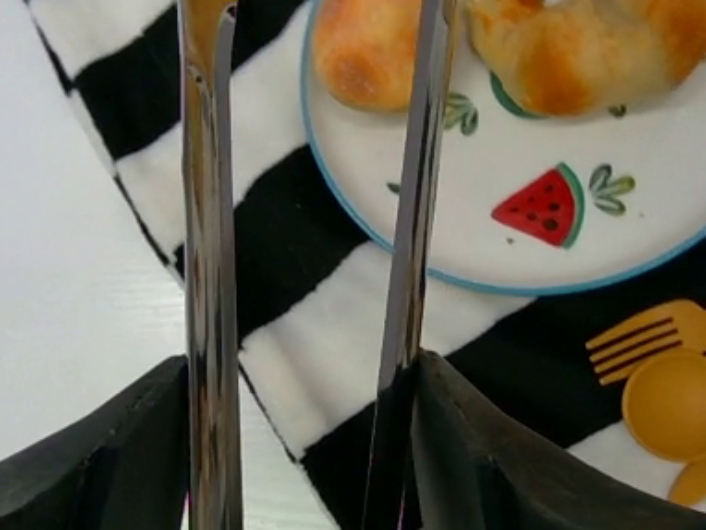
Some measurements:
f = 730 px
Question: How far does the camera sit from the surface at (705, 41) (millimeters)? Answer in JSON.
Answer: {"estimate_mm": 270}

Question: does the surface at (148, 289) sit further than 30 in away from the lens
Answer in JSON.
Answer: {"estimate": false}

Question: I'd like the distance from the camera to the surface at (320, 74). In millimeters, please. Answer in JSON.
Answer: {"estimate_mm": 317}

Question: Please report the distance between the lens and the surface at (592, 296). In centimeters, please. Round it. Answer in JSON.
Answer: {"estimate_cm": 30}

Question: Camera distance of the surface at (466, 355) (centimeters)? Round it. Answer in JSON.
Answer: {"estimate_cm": 31}

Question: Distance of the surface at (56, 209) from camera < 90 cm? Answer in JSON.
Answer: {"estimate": true}

